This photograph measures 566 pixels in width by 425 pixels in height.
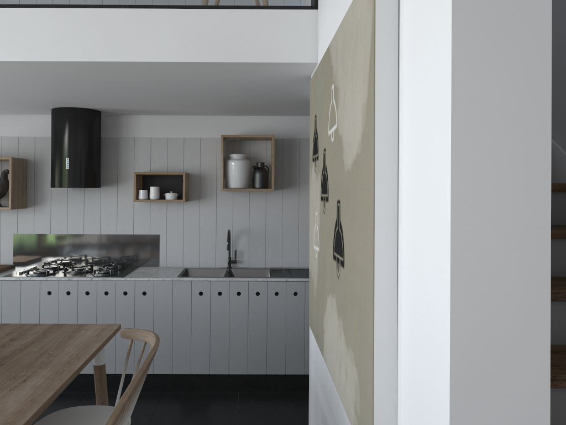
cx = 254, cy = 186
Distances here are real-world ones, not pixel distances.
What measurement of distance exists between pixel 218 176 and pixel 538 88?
3.76 m

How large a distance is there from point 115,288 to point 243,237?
48.0 inches

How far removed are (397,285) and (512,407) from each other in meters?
0.36

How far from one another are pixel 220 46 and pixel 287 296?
2.15 metres

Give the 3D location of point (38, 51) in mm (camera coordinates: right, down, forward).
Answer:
(-1158, -723, 2616)

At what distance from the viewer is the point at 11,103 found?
12.9 feet

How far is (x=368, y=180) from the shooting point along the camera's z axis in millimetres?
1206

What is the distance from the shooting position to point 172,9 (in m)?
2.62

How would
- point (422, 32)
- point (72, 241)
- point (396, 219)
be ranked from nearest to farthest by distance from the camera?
point (422, 32)
point (396, 219)
point (72, 241)

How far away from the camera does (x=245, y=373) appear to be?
3.94 metres

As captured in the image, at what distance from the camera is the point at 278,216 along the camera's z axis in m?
4.52

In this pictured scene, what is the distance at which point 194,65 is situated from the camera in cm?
270

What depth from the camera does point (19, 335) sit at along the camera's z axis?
7.85 feet

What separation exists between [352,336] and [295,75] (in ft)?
6.18

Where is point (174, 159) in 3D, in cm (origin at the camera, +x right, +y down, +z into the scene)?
(-74, -25, 451)

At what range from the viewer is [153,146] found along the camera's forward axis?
4.51 meters

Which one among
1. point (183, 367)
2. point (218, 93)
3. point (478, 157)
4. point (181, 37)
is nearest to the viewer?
point (478, 157)

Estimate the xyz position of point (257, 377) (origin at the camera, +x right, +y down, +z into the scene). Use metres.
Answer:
(0.02, 1.54, 3.94)

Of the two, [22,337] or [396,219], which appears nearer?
[396,219]

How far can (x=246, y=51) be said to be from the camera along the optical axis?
2621 millimetres

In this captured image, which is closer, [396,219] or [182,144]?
[396,219]

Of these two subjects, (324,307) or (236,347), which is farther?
(236,347)

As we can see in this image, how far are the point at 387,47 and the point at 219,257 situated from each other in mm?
3554
